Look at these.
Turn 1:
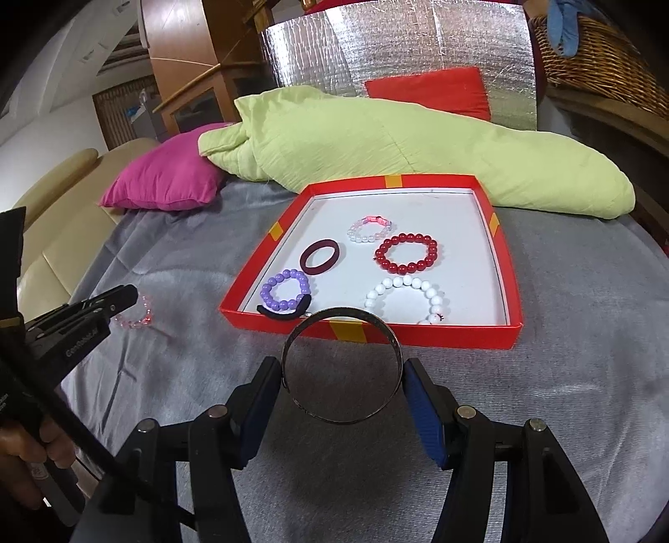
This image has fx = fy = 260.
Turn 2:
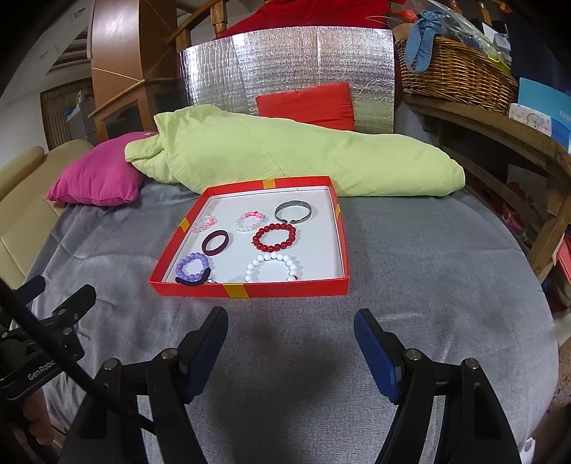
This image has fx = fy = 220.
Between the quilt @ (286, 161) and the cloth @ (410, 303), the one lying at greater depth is the quilt.
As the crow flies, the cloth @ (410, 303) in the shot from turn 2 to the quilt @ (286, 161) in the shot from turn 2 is 35.0 centimetres.
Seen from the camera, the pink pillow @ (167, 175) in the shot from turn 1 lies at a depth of 47.3 centimetres.
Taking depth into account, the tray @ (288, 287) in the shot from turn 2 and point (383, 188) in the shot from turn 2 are 30.0 centimetres apart.
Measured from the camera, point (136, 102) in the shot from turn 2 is 62.7 centimetres away.
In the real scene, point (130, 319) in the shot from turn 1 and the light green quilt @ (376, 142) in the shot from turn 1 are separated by 40.2 centimetres, point to point.
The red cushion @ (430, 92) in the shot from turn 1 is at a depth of 59.4 centimetres.
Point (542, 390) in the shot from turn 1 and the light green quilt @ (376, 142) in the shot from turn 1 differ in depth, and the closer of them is point (542, 390) in the shot from turn 1.
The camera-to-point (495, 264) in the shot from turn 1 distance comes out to 21.8 centimetres.
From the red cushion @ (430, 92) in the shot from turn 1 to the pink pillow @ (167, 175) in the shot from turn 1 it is 80.7 centimetres.
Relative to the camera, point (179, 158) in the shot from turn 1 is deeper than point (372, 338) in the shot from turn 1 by 28.9 centimetres.
